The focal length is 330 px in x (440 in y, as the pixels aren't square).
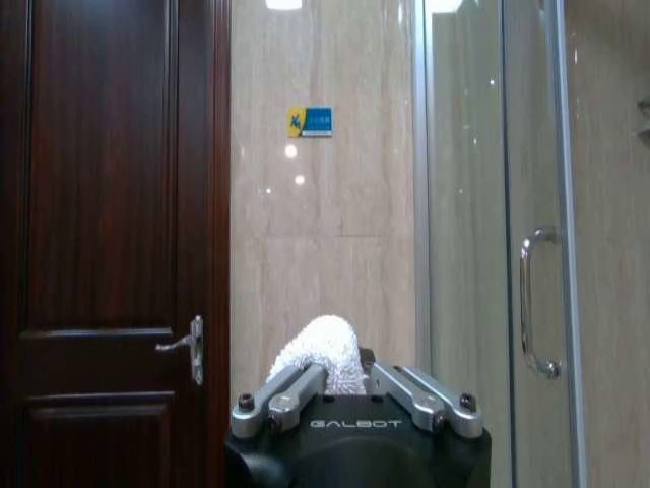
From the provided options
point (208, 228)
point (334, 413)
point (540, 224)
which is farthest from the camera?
point (208, 228)

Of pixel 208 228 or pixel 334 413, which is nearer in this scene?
pixel 334 413

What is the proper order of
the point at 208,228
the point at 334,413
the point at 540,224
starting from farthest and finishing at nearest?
the point at 208,228 → the point at 540,224 → the point at 334,413

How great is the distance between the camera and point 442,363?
2.737 ft

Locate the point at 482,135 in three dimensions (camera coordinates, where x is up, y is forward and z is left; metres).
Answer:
(0.165, 0.639, -0.301)

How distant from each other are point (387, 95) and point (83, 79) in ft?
3.01

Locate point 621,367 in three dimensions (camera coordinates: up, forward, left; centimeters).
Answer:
(-24.8, 92.3, -82.3)

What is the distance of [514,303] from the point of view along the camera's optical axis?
511mm

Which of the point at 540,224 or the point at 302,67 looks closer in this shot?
the point at 540,224

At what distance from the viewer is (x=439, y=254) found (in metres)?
0.85

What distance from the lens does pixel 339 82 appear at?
93.3cm

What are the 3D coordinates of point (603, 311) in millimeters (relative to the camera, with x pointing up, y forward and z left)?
(-132, 931, -782)

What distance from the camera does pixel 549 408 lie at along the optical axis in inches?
18.24

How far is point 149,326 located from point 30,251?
15.32 inches

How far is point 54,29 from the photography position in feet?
3.30

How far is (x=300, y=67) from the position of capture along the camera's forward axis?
933 mm

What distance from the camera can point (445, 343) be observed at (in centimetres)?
83.2

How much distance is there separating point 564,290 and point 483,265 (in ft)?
0.58

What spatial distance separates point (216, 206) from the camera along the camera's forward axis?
2.913 ft

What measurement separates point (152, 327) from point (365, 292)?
632mm

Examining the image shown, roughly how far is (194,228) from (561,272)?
904 mm

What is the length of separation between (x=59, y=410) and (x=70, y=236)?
0.38 metres
